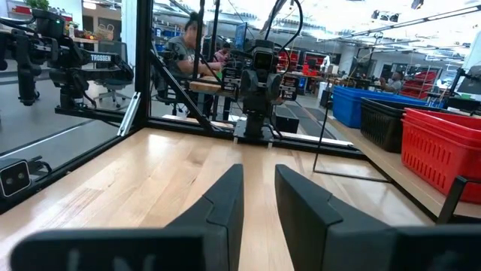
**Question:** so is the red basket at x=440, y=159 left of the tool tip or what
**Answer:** No.

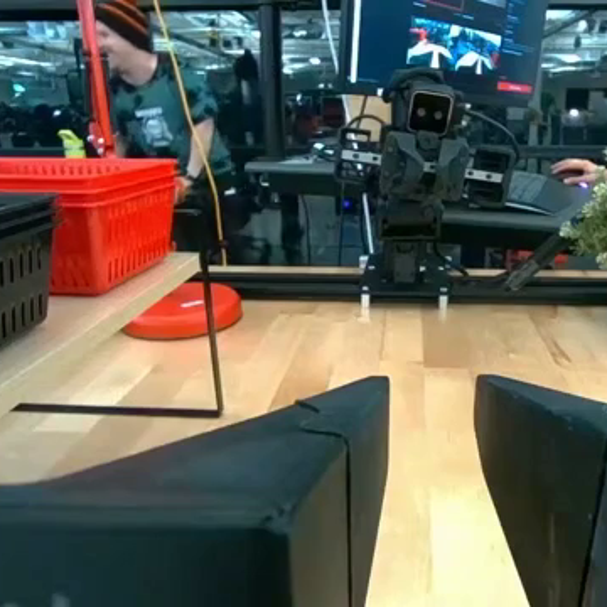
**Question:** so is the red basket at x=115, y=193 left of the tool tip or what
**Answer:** Yes.

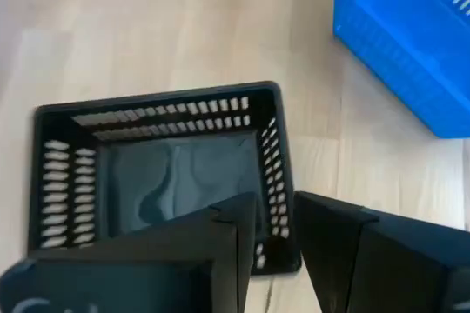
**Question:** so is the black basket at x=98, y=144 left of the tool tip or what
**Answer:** Yes.

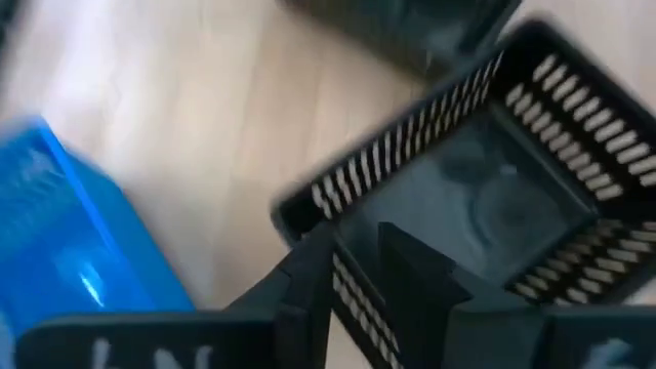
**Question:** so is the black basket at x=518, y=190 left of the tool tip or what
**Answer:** No.

